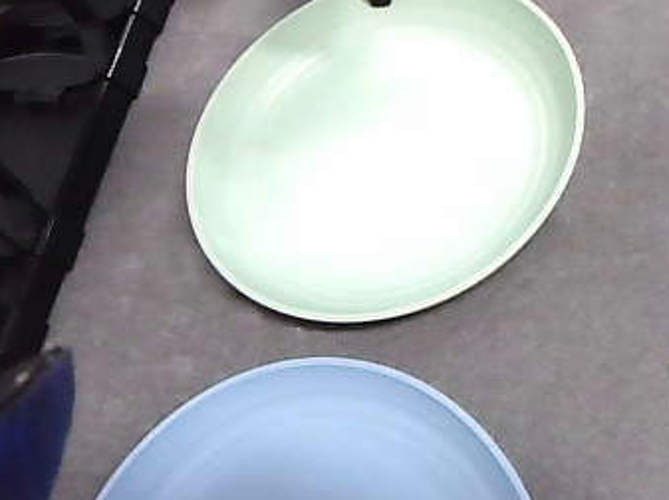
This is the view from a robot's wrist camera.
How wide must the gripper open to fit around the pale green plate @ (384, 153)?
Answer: 201 mm
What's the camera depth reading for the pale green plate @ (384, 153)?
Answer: 451 mm
